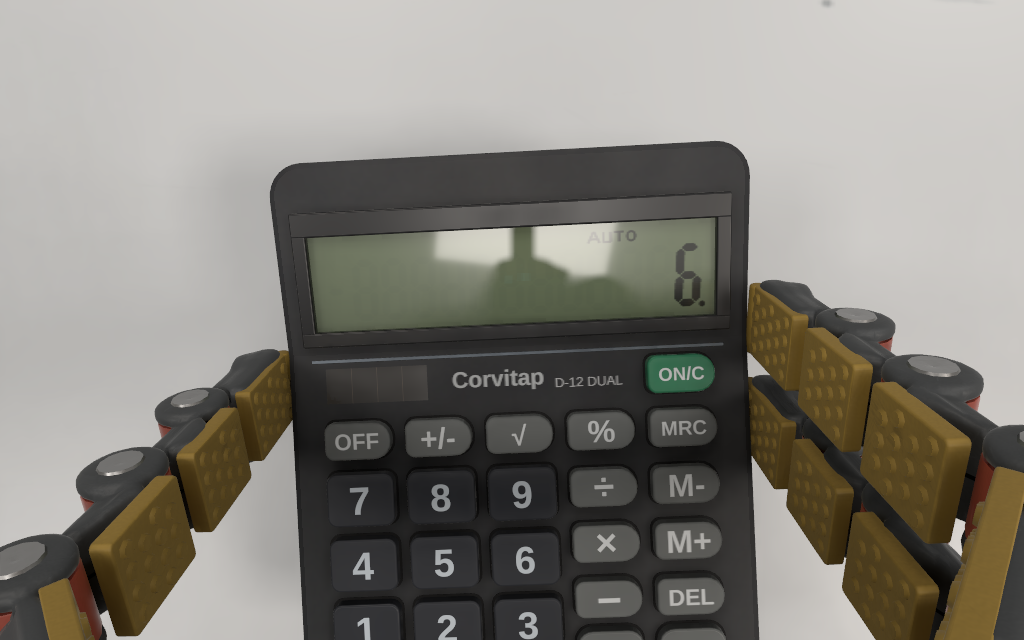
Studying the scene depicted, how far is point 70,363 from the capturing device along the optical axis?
253 millimetres

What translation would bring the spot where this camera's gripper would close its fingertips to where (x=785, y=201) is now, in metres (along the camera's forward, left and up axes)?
(0.080, -0.102, 0.061)

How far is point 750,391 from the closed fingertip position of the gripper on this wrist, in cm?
6.0

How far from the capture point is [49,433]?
25.1 cm

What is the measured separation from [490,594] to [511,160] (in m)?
0.109

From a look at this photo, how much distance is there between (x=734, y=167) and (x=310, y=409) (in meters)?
0.122

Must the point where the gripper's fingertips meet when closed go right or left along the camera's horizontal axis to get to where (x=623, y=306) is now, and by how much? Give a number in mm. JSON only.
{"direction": "right", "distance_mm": 27}

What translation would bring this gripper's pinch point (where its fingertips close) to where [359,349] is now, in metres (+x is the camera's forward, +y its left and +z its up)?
(0.000, 0.040, 0.008)

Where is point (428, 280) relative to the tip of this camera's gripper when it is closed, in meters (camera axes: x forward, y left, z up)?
(-0.004, 0.022, 0.026)

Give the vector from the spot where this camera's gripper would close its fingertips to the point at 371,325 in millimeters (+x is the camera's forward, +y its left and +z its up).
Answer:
(-1, 37, 14)

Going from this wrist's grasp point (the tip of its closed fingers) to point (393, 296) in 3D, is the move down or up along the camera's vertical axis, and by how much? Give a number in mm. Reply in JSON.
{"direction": "up", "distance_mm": 22}

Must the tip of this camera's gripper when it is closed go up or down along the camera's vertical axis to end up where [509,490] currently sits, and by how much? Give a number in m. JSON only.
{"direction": "down", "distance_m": 0.027}

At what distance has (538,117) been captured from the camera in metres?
0.253

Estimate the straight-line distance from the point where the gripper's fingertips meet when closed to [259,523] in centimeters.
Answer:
13.8

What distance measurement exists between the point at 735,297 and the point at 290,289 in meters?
0.112

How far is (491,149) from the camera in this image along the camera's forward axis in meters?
0.253

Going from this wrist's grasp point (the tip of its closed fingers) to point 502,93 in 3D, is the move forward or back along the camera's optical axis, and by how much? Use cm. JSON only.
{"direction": "forward", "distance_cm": 8.6}

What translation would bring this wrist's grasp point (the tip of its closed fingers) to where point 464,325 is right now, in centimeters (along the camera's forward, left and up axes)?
(-0.2, 1.3, 1.4)

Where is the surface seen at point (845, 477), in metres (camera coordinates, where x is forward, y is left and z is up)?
(0.129, -0.066, -0.031)

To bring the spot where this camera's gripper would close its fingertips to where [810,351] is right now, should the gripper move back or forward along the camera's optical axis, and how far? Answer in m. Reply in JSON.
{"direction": "back", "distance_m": 0.036}
